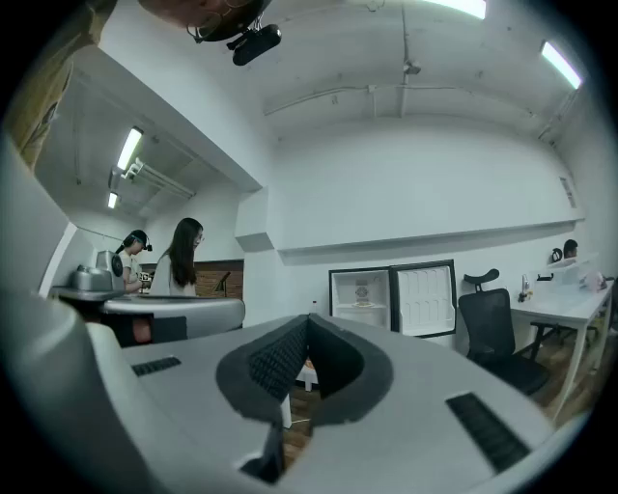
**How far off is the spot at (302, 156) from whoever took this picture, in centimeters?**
154

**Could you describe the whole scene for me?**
This is a fisheye view of a white-walled room with bright strip lights on the ceiling. A grey surface with a dark padded opening fills the foreground, and people are visible on the left near some grey equipment. Further back are an open fridge, a black office chair and a white table.

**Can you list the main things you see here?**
People, an office chair, a white table, an open fridge, ceiling lights, grey equipment.

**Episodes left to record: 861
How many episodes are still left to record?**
There are 861 episodes left to record.

